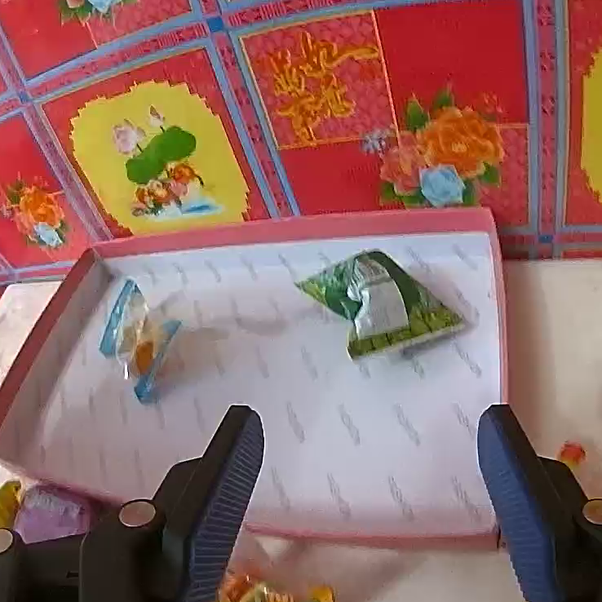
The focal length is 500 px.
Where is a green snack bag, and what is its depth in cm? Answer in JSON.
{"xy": [387, 307], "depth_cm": 22.5}
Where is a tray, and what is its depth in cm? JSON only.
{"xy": [369, 454], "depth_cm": 21.0}
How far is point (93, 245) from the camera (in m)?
0.322
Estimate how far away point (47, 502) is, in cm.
19.7
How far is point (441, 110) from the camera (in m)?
0.226
